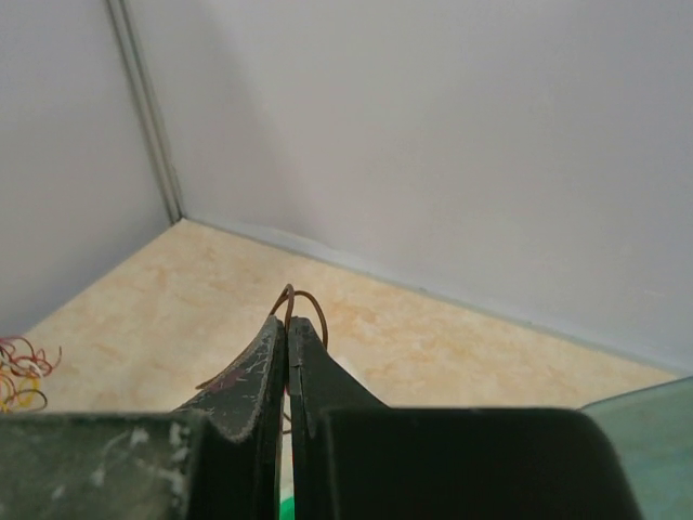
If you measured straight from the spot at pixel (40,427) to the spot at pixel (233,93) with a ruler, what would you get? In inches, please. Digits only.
31.2
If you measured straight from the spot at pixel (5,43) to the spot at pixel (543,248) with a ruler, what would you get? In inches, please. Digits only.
31.4
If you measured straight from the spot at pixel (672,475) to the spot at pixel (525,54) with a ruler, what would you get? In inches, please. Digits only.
18.8
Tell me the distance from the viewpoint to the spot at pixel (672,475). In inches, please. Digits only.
20.6
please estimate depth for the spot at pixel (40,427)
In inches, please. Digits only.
1.2
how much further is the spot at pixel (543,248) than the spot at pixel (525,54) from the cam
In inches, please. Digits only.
4.6
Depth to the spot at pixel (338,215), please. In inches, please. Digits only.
31.3
